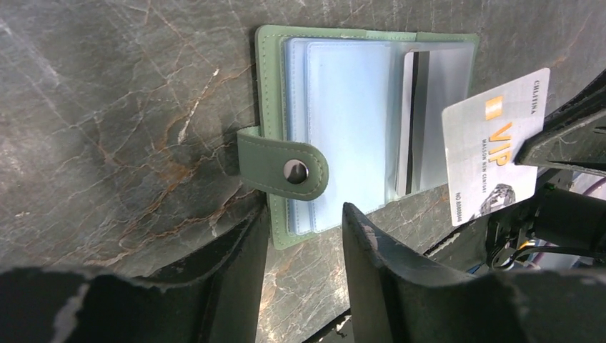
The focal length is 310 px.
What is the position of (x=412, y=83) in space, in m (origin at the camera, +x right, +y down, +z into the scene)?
(0.059, -0.050, 0.172)

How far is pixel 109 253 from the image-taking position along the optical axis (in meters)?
0.12

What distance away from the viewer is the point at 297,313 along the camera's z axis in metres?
0.19

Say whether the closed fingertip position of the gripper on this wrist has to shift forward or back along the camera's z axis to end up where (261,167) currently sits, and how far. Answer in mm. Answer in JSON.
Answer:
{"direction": "back", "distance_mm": 31}

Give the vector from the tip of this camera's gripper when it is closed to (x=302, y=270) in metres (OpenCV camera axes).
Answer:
(-0.001, 0.038, 0.030)

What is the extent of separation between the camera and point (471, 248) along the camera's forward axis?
30.4 centimetres

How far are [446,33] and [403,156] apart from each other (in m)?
0.09

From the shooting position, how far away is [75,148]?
4.05 inches

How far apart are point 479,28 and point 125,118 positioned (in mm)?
230

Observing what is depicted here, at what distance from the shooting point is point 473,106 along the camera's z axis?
0.480 ft

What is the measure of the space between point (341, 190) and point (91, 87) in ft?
0.38

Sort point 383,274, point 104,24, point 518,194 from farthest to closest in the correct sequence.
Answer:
point 518,194
point 104,24
point 383,274

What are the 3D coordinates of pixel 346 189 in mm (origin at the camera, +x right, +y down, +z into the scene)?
(21, 9, 167)

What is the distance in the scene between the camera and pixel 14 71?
9.0 cm

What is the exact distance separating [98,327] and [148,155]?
9.3 centimetres

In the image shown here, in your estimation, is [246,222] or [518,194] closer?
[246,222]

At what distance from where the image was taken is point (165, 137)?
118 millimetres

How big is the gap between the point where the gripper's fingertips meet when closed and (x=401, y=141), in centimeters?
7.5

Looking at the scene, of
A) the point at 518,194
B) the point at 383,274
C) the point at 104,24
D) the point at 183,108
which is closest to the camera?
the point at 383,274

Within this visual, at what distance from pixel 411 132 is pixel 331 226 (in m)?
0.07

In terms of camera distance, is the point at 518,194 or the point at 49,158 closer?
the point at 49,158

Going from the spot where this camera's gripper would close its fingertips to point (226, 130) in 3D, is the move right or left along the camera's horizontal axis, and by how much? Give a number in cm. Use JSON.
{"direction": "left", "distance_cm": 3.3}

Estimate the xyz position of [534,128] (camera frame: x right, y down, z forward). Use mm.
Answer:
(119, -23, 160)

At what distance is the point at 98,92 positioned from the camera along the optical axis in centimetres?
10.2

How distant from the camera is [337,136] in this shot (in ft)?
0.51

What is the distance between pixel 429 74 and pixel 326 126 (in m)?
0.07

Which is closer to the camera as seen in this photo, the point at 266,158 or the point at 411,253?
the point at 411,253
